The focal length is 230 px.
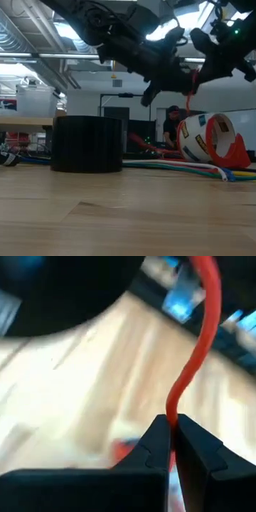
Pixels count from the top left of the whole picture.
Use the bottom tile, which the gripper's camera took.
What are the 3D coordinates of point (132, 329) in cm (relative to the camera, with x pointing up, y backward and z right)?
(8.6, -36.0, 0.7)

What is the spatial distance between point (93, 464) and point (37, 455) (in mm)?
54

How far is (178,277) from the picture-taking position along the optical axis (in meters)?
0.462

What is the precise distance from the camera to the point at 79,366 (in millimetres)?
283

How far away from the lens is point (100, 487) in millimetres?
35

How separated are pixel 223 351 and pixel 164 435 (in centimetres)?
39.7

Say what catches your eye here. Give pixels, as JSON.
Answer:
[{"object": "red wire", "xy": [173, 401]}]

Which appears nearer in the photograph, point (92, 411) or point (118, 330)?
point (92, 411)

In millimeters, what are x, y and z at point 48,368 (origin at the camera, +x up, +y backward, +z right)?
(17, -264, -89)

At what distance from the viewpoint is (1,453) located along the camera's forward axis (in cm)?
20.5

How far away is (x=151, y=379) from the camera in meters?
0.328

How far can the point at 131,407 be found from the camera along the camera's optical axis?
0.944ft

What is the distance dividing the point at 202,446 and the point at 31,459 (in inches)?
7.35

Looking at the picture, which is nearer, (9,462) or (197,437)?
(197,437)

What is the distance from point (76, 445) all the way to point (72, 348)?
120mm

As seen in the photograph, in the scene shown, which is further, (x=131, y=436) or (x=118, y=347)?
(x=118, y=347)

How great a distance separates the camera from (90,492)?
3.5cm

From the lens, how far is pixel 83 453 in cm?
23.5
